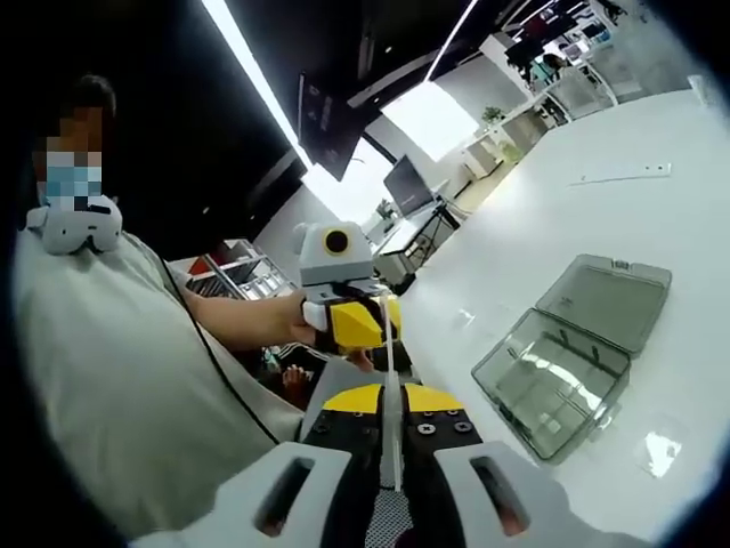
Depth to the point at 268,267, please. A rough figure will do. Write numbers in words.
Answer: Three hundred thirty-eight centimetres
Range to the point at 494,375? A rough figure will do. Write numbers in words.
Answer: Twenty-eight centimetres
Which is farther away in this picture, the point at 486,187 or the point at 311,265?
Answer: The point at 486,187
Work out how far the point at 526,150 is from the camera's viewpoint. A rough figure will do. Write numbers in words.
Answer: Three hundred twelve centimetres
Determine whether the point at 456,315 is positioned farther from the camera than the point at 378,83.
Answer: Nope
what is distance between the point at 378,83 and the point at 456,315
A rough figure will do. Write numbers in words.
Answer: Four hundred seventy-nine centimetres
